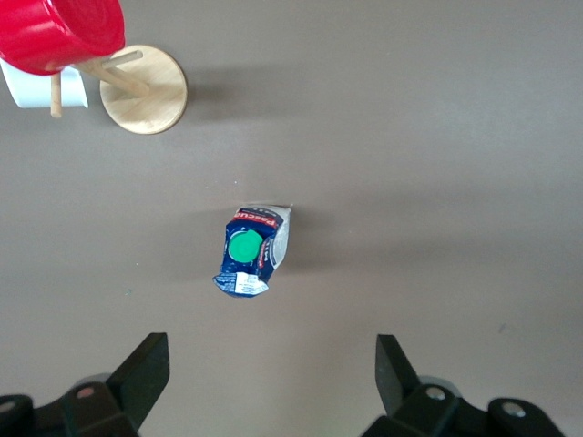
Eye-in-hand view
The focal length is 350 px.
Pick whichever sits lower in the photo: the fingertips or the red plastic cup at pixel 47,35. the fingertips
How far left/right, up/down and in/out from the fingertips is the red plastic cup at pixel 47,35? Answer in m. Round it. left by 0.16 m, up by 0.18 m, forward by 0.09 m
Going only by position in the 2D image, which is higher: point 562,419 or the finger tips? the finger tips
